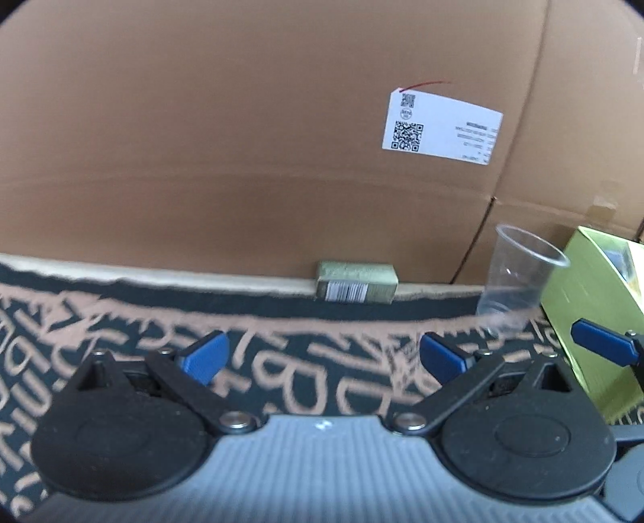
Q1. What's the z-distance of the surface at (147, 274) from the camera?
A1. Approximately 21.2cm.

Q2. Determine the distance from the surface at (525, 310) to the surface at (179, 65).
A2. I'd say 29.6cm.

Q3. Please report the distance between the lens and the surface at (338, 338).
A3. 19.3cm or so.

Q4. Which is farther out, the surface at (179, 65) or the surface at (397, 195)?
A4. That's the surface at (397, 195).

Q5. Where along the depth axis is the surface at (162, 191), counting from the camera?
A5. It's roughly 17.5cm from the lens.

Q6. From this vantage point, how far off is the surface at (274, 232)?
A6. Maybe 20.4cm.

